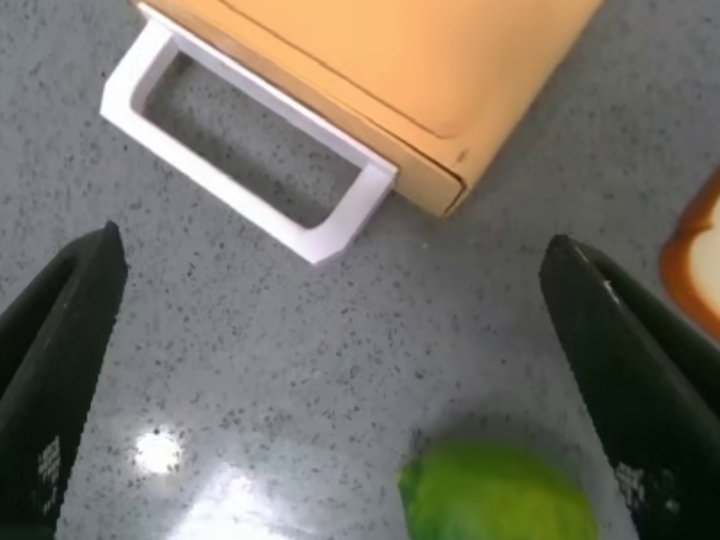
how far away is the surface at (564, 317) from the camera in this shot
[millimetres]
121
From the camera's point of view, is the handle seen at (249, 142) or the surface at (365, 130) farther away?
handle seen at (249, 142)
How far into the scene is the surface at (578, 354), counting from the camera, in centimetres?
11.5
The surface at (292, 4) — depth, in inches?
9.7
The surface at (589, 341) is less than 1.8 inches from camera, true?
no
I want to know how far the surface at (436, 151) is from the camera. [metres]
0.236
